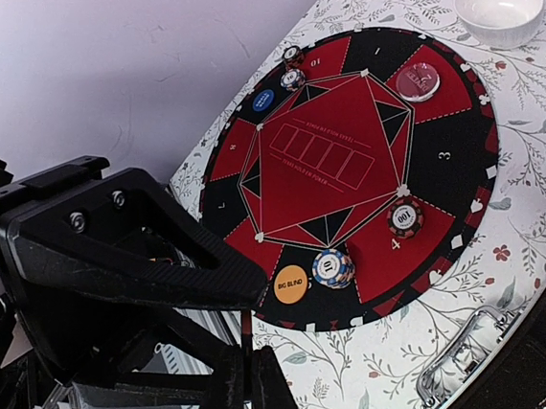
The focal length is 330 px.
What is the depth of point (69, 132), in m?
0.618
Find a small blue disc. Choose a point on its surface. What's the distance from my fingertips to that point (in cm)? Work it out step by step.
Where the fingertips would meet: pixel (248, 359), depth ≈ 9.3 cm
Small blue disc: pixel (263, 101), depth ≈ 58.2 cm
Ahead = object depth − fingertip depth = 58.2 − 9.3 = 48.9 cm
Right of the fingertips ≈ 3.5 cm
Down from the fingertips ≈ -21.8 cm
Total distance = √(ahead² + right² + down²) = √(48.9² + 3.5² + (-21.8)²) = 53.7 cm
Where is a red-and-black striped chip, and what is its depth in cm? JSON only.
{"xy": [404, 218], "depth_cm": 31.1}
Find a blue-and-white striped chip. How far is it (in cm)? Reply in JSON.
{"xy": [333, 268], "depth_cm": 33.2}
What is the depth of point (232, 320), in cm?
43.4
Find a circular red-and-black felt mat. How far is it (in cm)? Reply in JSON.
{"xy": [319, 155], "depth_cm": 44.4}
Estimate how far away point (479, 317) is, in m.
0.232
